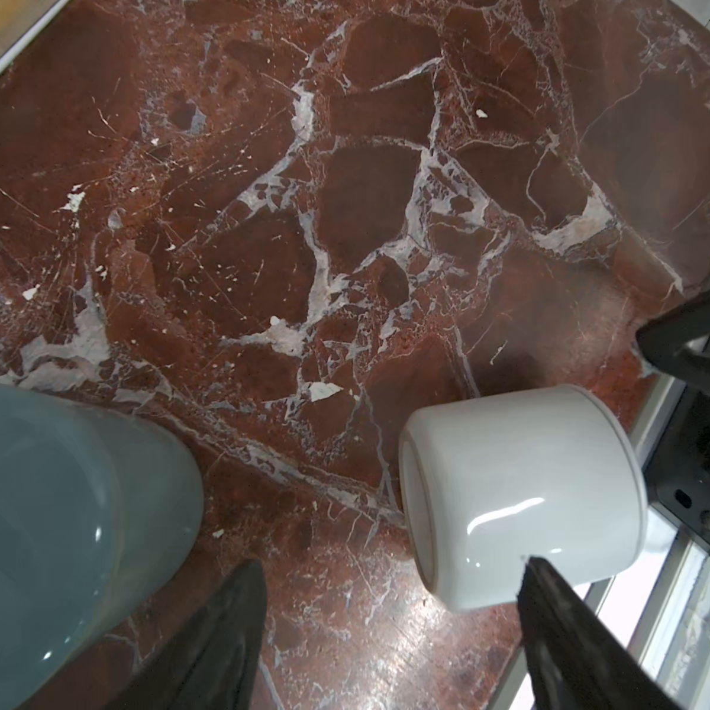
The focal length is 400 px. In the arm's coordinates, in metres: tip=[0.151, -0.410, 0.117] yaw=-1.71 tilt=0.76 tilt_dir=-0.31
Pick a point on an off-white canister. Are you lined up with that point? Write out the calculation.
Off-white canister: pixel (519, 467)
Spot straight below the gripper: (357, 524)
Offset right in the image ≈ 0.051 m
Offset up in the image ≈ 0.024 m
Image right, in the arm's axes = (cos(yaw), sin(yaw)) = (cos(-1.71), sin(-1.71)) = (-0.139, -0.990)
Image up, in the arm's axes = (-sin(yaw), cos(yaw)) = (0.990, -0.139)
Move = offset right · image right + offset up · image up = 0.051 · (-0.139, -0.990) + 0.024 · (0.990, -0.139) = (0.017, -0.054) m
Target = tip + move = (0.151, -0.410) + (0.017, -0.054) = (0.168, -0.464) m
Length of the move = √(0.017² + (-0.054)²) = 0.057 m
Lined up (within 0.02 m)? 0.057 ≥ 0.02, so no
